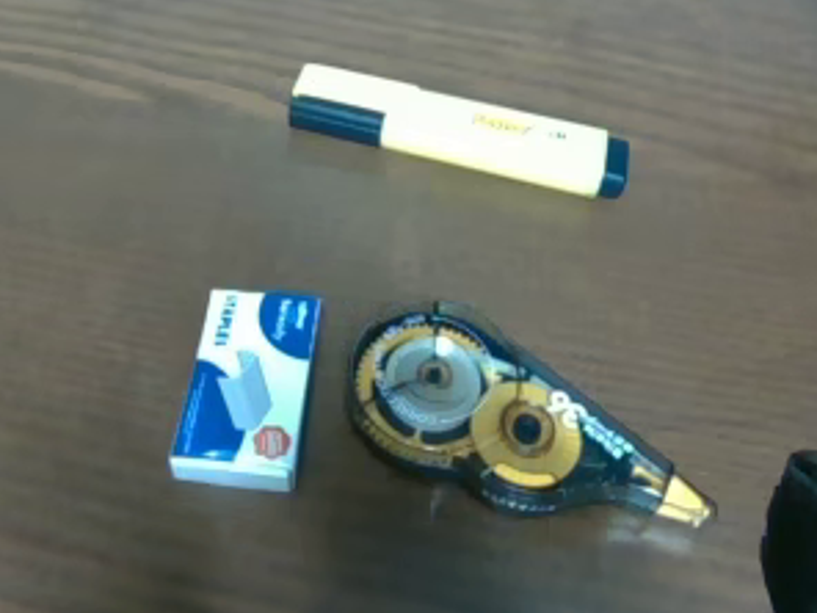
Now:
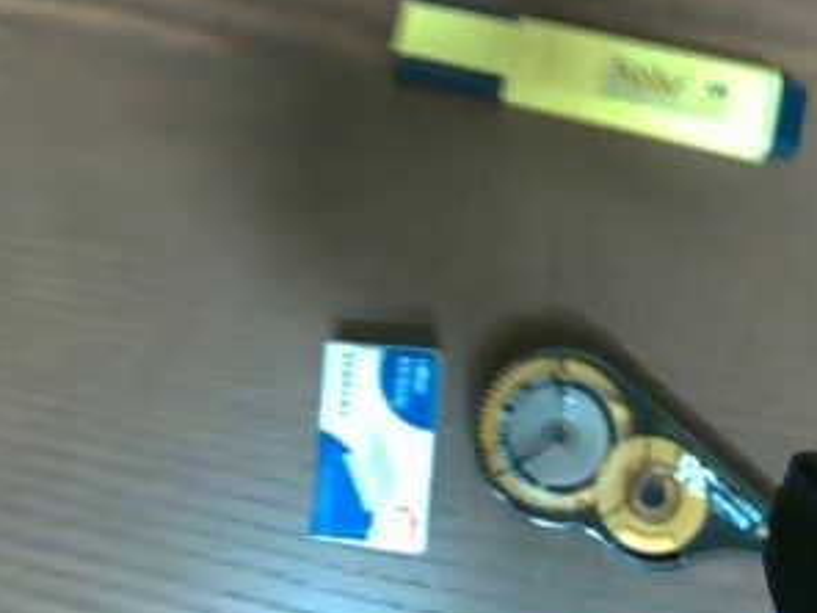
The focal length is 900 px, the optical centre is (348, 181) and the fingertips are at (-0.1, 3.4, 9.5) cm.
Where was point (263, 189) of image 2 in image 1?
[162, 195]
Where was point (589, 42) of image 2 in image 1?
[454, 100]
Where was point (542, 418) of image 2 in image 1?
[418, 356]
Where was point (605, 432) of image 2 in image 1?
[479, 377]
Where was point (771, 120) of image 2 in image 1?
[601, 161]
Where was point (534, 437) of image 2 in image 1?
[409, 380]
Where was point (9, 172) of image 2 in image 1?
out of view
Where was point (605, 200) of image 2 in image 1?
[467, 219]
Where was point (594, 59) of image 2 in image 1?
[458, 110]
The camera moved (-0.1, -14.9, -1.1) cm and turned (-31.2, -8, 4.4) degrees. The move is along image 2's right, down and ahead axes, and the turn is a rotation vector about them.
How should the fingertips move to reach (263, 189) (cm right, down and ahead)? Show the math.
In image 1: (162, 195)
Lens distortion: small
With the camera's turn undone = (162, 195) rotated by (31.2, 8, -4.4) degrees = (256, -327)
Shift in y = -327 − 189 = -516 px
Pixels from centre = -327 − 181 = -508 px
Depth = (focal length × move down − pixels from centre × move ahead) ÷ shift = (900 × (-14.9) − (-508) × (-1.1)) ÷ (-516) = (-13410 − 558.8) ÷ (-516) = -13968.8 ÷ (-516) = 27.1 cm
Right of the camera = (x − centre x) × depth ÷ focal length = (263 − 348) × 27.1 ÷ 900 = -2.6 cm
Down from the camera = (y − centre y) × depth ÷ focal length = (189 − 181) × 27.1 ÷ 900 = 0.2 cm
From the fingertips = (right, down, depth) − fingertips = (-2.6, 0.2, 27.1) − (-0.1, 3.4, 9.5) = (-2.5, -3.2, 17.6) cm
Between the fingers? no
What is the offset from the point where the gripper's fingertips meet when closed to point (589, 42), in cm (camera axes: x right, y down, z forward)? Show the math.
In image 1: (454, 100)
Lens distortion: small
With the camera's turn undone = (454, 100) rotated by (31.2, 8, -4.4) degrees = (599, -512)
Shift in y = -512 − 42 = -554 px
Pixels from centre = -512 − 181 = -693 px
Depth = (focal length × move down − pixels from centre × move ahead) ÷ shift = (900 × (-14.9) − (-693) × (-1.1)) ÷ (-554) = (-13410 − 762.3) ÷ (-554) = -14172.3 ÷ (-554) = 25.6 cm
Right of the camera = (x − centre x) × depth ÷ focal length = (589 − 348) × 25.6 ÷ 900 = 6.9 cm
Down from the camera = (y − centre y) × depth ÷ focal length = (42 − 181) × 25.6 ÷ 900 = -4.0 cm
From the fingertips = (right, down, depth) − fingertips = (6.9, -4.0, 25.6) − (-0.1, 3.4, 9.5) = (7.0, -7.4, 16.1) cm
Between the fingers? no
